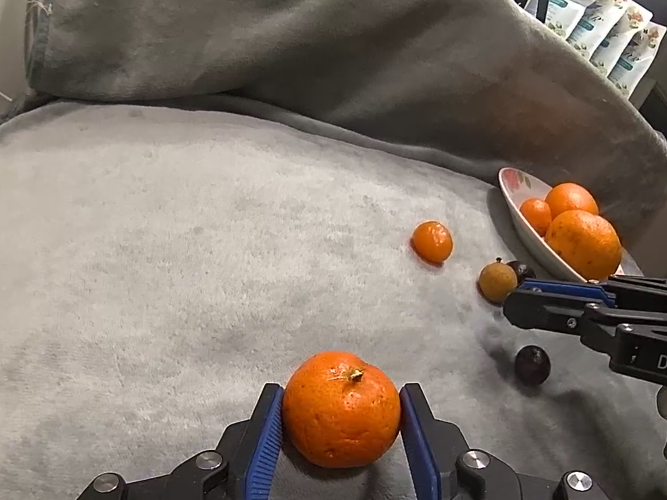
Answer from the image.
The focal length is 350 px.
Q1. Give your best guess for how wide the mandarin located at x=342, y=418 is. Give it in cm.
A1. 3.7 centimetres wide.

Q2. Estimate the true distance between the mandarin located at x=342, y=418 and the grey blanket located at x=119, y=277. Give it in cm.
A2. Around 11.8 centimetres, point to point.

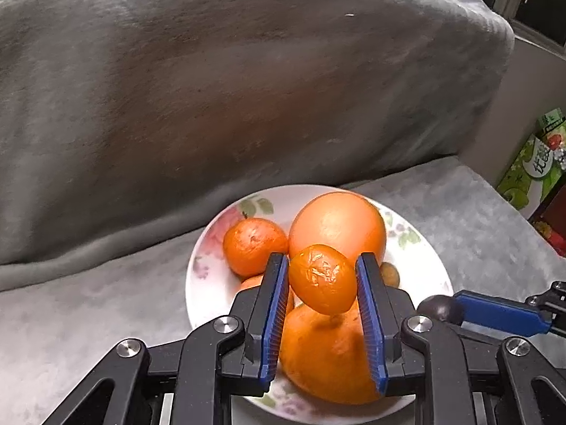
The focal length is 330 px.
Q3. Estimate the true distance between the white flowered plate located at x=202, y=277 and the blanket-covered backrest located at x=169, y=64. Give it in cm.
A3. Around 12.3 centimetres, point to point.

